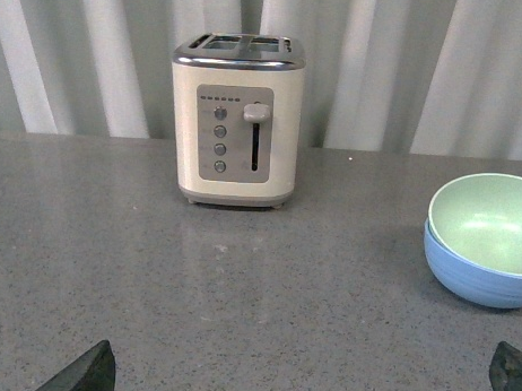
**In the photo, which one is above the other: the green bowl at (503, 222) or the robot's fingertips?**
The green bowl at (503, 222) appears above the robot's fingertips in the photo.

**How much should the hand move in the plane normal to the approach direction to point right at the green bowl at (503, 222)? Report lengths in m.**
You'd move 0.248 m right and 0.126 m down.

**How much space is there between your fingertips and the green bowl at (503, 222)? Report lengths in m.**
About 0.444 m straight-line.

